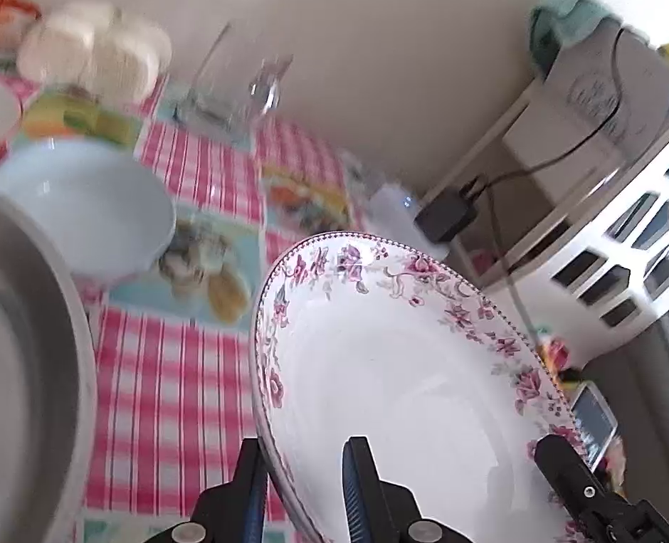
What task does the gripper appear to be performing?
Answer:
The gripper appears to be handling a plate, possibly to move it to another place.
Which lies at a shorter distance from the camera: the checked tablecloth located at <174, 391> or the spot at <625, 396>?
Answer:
checked tablecloth located at <174, 391>
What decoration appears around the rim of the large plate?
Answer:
Pink flowers with leaves
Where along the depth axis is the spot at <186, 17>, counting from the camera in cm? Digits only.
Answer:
47.8
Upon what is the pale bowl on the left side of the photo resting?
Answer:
The pale bowl is resting on a cloth-covered table.
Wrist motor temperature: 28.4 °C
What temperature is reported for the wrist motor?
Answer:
The reported wrist motor temperature is 28.4 °C.
